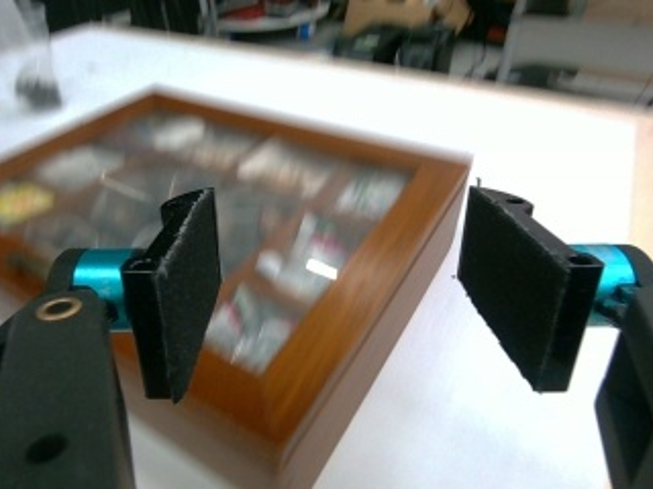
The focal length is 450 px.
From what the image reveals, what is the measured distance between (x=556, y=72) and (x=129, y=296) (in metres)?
2.604

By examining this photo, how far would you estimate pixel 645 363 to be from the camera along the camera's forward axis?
62 mm

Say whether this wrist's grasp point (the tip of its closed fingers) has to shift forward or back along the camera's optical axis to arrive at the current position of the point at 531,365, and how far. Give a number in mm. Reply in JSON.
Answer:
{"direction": "back", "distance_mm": 31}

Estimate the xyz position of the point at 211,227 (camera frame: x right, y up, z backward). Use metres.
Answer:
(-0.028, 0.004, -0.105)

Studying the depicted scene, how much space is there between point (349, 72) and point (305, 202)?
353 millimetres

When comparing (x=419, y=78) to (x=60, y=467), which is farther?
(x=419, y=78)

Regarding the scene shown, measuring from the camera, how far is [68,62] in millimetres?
599

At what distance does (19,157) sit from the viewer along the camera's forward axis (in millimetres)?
276

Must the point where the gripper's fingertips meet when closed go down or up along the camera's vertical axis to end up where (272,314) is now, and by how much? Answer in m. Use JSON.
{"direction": "down", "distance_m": 0.023}

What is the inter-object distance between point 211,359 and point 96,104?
1.441 feet

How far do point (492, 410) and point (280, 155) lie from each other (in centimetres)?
18.8

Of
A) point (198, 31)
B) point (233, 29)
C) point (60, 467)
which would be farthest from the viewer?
point (233, 29)

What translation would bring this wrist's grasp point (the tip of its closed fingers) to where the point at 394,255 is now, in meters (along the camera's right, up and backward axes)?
(0.027, 0.001, -0.086)

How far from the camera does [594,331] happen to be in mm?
246

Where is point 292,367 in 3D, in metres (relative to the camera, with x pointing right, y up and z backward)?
(-0.012, -0.043, -0.155)

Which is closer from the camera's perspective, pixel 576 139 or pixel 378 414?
pixel 378 414

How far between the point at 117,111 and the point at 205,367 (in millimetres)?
249

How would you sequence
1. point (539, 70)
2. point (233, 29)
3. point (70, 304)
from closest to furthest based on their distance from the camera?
point (70, 304) → point (539, 70) → point (233, 29)

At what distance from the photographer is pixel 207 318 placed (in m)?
0.098

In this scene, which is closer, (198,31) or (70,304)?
(70,304)

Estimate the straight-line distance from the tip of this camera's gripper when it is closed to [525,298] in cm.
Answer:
4.5

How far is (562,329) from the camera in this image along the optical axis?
0.246 ft

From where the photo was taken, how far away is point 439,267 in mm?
281

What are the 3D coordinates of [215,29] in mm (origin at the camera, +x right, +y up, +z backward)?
(-688, 1328, -2691)

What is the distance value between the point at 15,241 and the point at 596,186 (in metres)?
0.391

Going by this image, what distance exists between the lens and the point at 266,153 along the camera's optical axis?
0.941 feet

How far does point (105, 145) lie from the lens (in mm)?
298
